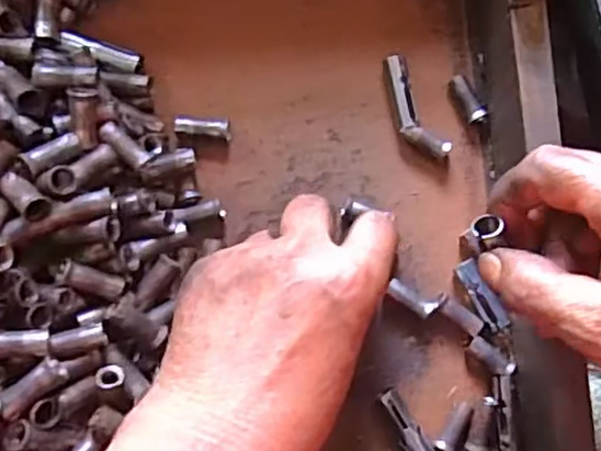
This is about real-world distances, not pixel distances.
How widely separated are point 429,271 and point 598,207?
0.126 m

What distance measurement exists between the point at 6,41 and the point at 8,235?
0.294 feet

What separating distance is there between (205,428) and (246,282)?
0.052 metres

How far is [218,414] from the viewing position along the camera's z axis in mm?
254

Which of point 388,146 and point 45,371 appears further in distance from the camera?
point 388,146

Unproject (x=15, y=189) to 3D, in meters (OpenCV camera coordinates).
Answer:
(-0.109, -0.015, 0.301)

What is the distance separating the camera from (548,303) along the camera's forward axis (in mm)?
239

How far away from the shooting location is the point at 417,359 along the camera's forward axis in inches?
13.48

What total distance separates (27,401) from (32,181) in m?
0.085

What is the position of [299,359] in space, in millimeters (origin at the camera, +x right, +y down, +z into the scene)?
(1, 48, 259)

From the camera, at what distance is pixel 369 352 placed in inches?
13.58

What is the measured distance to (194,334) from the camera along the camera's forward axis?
0.269 meters

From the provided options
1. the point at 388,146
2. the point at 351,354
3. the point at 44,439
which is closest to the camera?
the point at 351,354

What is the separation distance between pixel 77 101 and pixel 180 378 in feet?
0.422

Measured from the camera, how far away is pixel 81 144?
319mm

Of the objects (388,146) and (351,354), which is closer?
(351,354)

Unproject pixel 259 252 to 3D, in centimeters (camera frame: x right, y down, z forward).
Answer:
(-1.4, 1.0, 27.1)

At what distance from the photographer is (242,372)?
0.846ft

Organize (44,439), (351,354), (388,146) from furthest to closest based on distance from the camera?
(388,146) > (44,439) > (351,354)

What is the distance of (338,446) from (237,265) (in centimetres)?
11.8

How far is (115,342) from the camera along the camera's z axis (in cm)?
32.0

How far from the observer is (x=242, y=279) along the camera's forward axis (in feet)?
0.883
